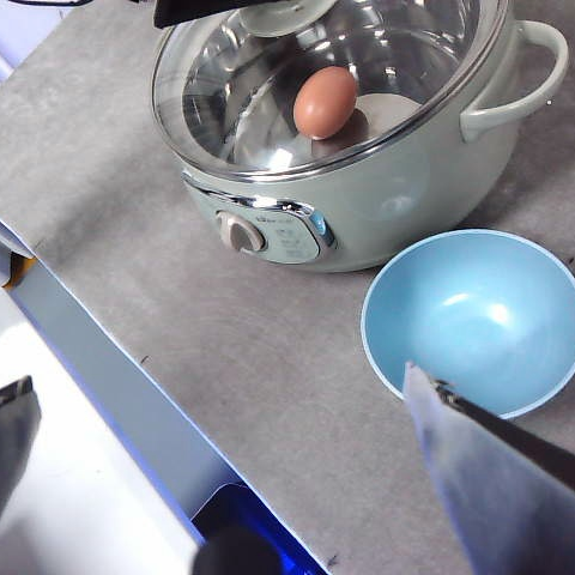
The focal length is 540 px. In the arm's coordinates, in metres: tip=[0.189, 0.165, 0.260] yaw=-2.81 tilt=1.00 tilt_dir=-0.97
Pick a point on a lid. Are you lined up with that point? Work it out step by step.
Lid: at (231, 84)
Going straight down, the gripper lands at: (378, 538)
Offset right in the image ≈ -0.058 m
Offset up in the image ≈ 0.334 m
Image right, in the arm's axes = (cos(yaw), sin(yaw)) = (cos(-2.81), sin(-2.81)) = (-0.946, -0.326)
Image up, in the arm's axes = (-sin(yaw), cos(yaw)) = (0.326, -0.946)
Move = offset right × image right + offset up × image up = -0.058 × (-0.946, -0.326) + 0.334 × (0.326, -0.946) = (0.164, -0.297) m
Target = tip + move = (0.189, 0.165) + (0.164, -0.297) = (0.353, -0.132) m
Distance to move = √(0.164² + (-0.297)²) = 0.339 m
Lined up (within 0.02 m)? 0.339 ≥ 0.02, so no
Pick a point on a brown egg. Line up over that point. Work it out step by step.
Brown egg: at (326, 101)
Going straight down, the gripper lands at: (378, 538)
Offset right in the image ≈ 0.016 m, after correcting for the viewing angle (in raw pixels, the point is left of the landing spot)
Offset up in the image ≈ 0.278 m
Image right, in the arm's axes = (cos(yaw), sin(yaw)) = (cos(-2.81), sin(-2.81)) = (-0.946, -0.326)
Image up, in the arm's axes = (-sin(yaw), cos(yaw)) = (0.326, -0.946)
Move = offset right × image right + offset up × image up = 0.016 × (-0.946, -0.326) + 0.278 × (0.326, -0.946) = (0.075, -0.268) m
Target = tip + move = (0.189, 0.165) + (0.075, -0.268) = (0.264, -0.103) m
Distance to move = √(0.075² + (-0.268)²) = 0.278 m
Already lined up (within 0.02 m)? 0.278 ≥ 0.02, so no
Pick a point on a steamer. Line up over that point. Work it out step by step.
Steamer: at (363, 193)
Going straight down, the gripper lands at: (378, 538)
Offset right in the image ≈ 0.032 m, after correcting for the viewing angle (in raw pixels, the point is left of the landing spot)
Offset up in the image ≈ 0.168 m
Image right, in the arm's axes = (cos(yaw), sin(yaw)) = (cos(-2.81), sin(-2.81)) = (-0.946, -0.326)
Image up, in the arm's axes = (-sin(yaw), cos(yaw)) = (0.326, -0.946)
Move = offset right × image right + offset up × image up = 0.032 × (-0.946, -0.326) + 0.168 × (0.326, -0.946) = (0.024, -0.169) m
Target = tip + move = (0.189, 0.165) + (0.024, -0.169) = (0.213, -0.004) m
Distance to move = √(0.024² + (-0.169)²) = 0.171 m
Already lined up (within 0.02 m)? 0.171 ≥ 0.02, so no
